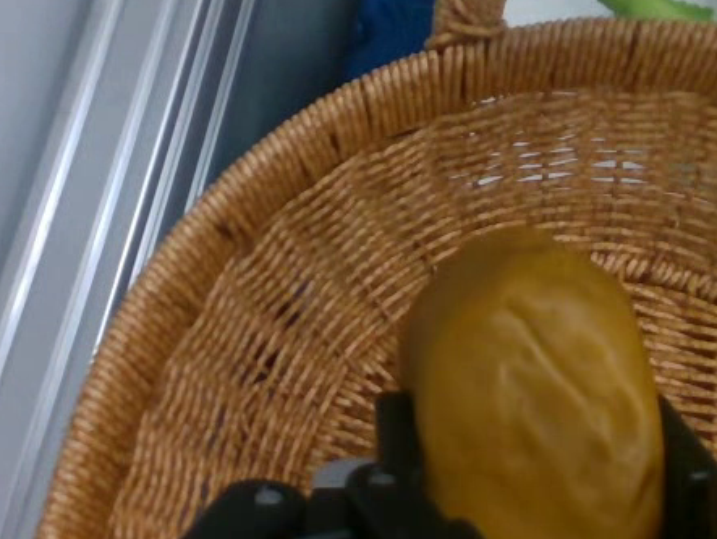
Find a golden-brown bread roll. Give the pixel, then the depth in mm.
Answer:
(539, 407), 150 mm

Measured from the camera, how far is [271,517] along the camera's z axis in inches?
4.98

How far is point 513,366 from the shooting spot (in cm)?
15.2

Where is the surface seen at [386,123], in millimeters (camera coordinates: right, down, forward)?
(9, -47, 312)

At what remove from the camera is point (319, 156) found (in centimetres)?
31.2

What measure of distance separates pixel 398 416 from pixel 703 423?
16.0cm

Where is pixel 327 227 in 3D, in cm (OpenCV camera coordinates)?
(-1.0, -1.4, 31.7)

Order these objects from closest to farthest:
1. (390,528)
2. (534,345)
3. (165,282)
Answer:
(390,528)
(534,345)
(165,282)

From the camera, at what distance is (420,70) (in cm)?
30.4

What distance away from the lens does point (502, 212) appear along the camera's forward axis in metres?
0.319

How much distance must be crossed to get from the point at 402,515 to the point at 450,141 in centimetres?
21.1

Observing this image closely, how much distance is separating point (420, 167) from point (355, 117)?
2.7 cm

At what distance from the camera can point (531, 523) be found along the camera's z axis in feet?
0.485

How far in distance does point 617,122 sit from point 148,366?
0.539 ft

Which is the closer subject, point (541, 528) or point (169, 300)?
point (541, 528)

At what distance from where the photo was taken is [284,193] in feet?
1.022

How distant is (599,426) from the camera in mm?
148

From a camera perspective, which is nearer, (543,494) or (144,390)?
(543,494)
